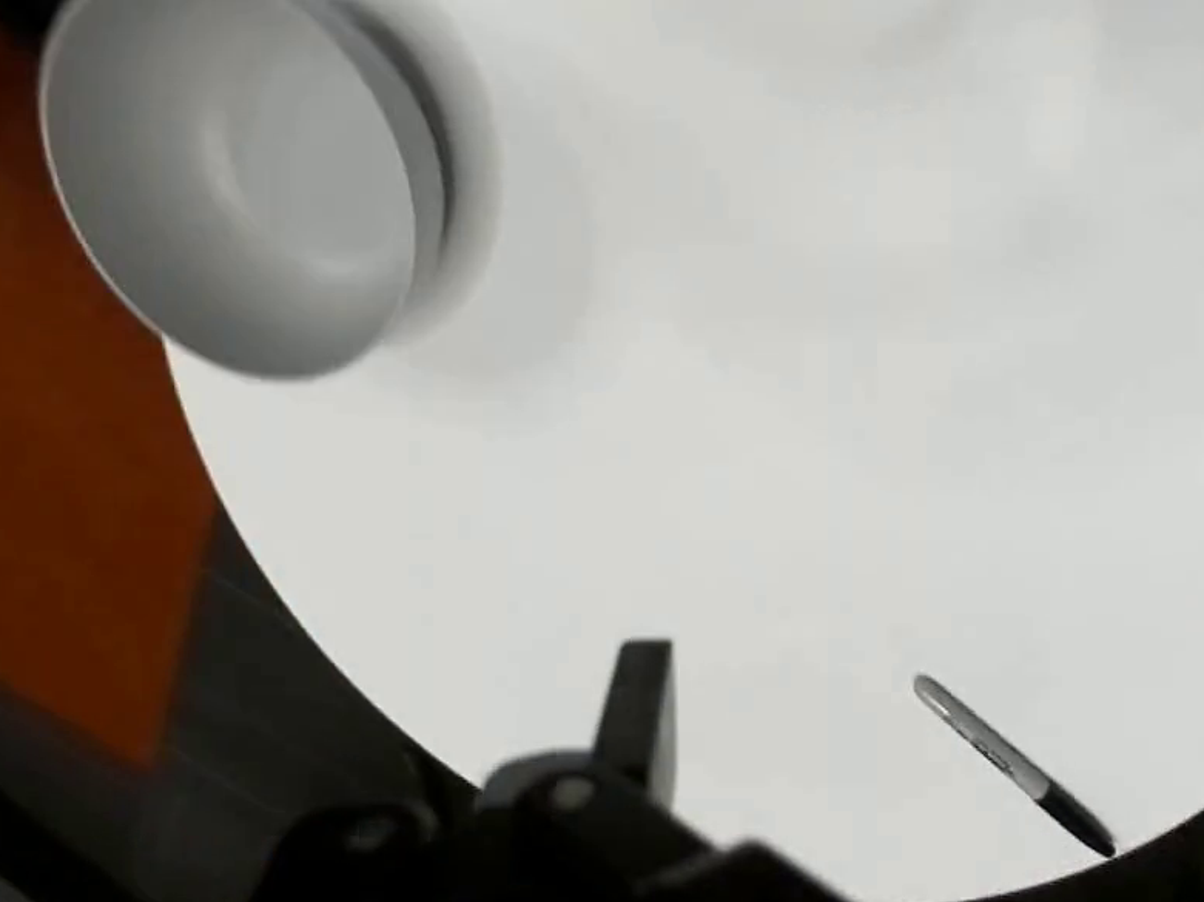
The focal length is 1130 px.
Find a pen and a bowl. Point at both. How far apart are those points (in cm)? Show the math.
Pen: at (1012, 765), depth ≈ 56.8 cm
Bowl: at (247, 181), depth ≈ 52.2 cm
Gap in the image plane ≈ 45.7 cm
Depth gap = 56.8 − 52.2 = 4.6 cm
Straight-line distance = √(gap in the image plane² + depth gap²) = √(45.7² + 4.6²) = 45.9 cm
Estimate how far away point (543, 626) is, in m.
0.620
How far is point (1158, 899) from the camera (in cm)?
154.3
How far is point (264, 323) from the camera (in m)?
0.522
